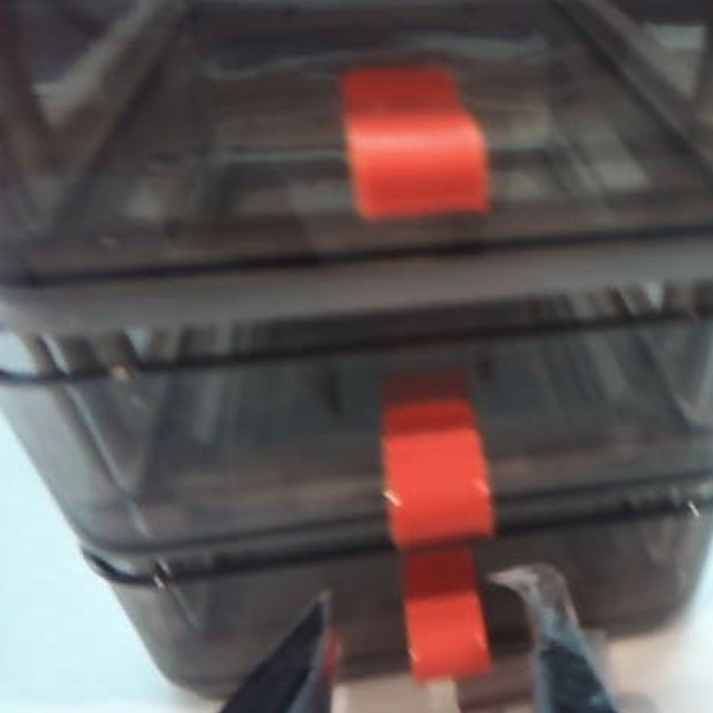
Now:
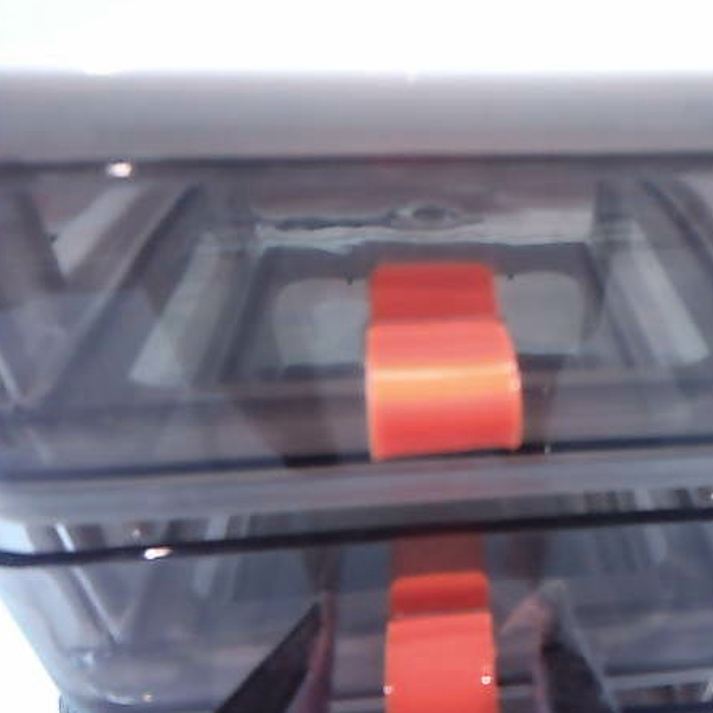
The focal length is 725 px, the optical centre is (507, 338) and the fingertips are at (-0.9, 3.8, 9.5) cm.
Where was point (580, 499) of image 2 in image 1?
[549, 304]
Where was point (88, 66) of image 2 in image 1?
out of view
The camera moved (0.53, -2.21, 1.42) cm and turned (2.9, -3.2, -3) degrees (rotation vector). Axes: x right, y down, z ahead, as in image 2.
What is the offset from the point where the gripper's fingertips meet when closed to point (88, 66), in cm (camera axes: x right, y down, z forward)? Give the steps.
Match in image 1: out of view, so can't triangulate
Depth: about 7.5 cm
Right of the camera = (x - centre x) * depth / focal length = (88 - 507) * 7.5 / 725 = -4.3 cm
Down from the camera = (y - centre y) * depth / focal length = (66 - 338) * 7.5 / 725 = -2.8 cm
Offset = (right, down, depth) - fingertips = (-4.3, -2.8, 7.5) - (-0.9, 3.8, 9.5) = (-3.4, -6.6, -2.0) cm
Would the fingertips close on that exact spot? no
